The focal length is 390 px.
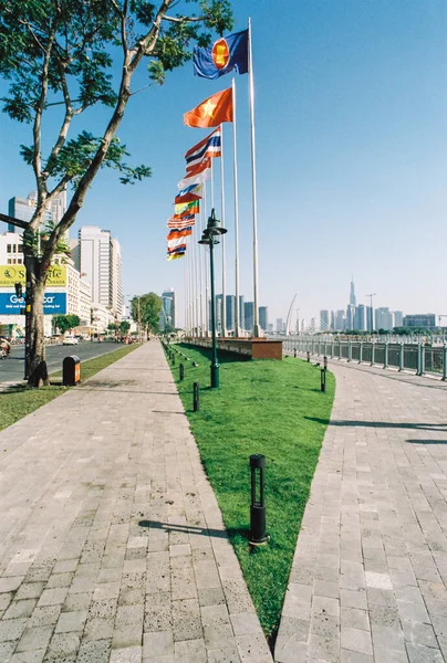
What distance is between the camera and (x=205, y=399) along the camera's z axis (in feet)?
39.8

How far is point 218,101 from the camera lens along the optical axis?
766 inches

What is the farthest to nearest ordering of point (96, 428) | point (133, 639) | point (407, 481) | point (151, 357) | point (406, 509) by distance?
point (151, 357) → point (96, 428) → point (407, 481) → point (406, 509) → point (133, 639)

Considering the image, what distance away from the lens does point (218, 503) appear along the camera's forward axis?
16.4ft

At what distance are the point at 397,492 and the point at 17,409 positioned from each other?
33.5 ft

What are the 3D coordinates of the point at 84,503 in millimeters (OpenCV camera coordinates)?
(-1802, 2232, 5098)

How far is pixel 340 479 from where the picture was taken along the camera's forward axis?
19.3 ft

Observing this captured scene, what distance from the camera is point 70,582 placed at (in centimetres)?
344

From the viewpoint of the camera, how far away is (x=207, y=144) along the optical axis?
2245cm

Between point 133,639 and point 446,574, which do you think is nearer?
point 133,639

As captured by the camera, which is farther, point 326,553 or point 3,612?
point 326,553

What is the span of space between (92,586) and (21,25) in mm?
17210

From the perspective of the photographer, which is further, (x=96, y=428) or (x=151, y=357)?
(x=151, y=357)

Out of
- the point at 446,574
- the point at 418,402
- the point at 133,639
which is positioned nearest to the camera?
the point at 133,639

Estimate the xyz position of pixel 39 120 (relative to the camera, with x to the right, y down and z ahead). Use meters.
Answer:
(-6.83, -7.82, 14.57)

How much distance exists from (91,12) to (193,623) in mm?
18509

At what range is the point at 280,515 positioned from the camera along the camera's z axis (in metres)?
4.61

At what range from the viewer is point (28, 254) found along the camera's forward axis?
49.2 feet

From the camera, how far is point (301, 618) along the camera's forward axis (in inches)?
117

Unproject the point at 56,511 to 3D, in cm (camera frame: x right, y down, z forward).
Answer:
(-207, 223, 488)

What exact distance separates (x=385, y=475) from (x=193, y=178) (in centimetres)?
2103

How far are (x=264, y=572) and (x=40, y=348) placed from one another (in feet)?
46.9

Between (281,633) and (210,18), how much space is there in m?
17.0
